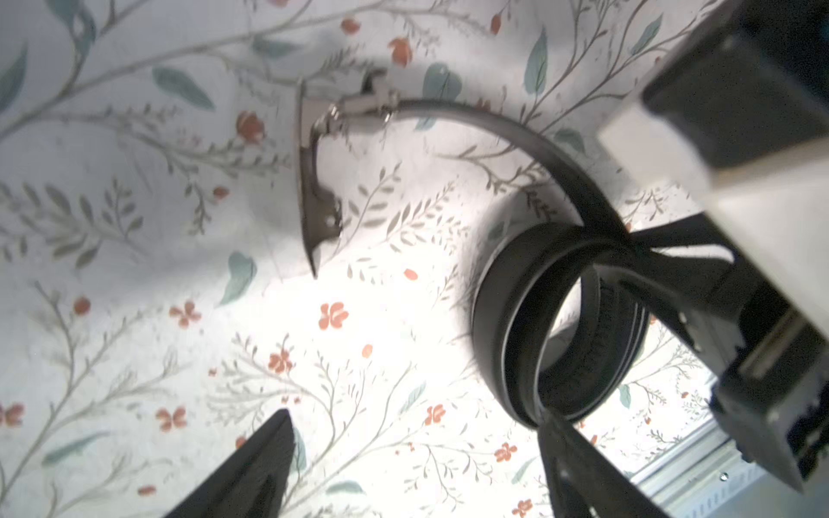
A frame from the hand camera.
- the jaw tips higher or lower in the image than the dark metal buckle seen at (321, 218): Lower.
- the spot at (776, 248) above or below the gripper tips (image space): Above.
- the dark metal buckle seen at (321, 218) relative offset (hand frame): 4.5 cm to the left, 4.1 cm up and 7.2 cm forward.
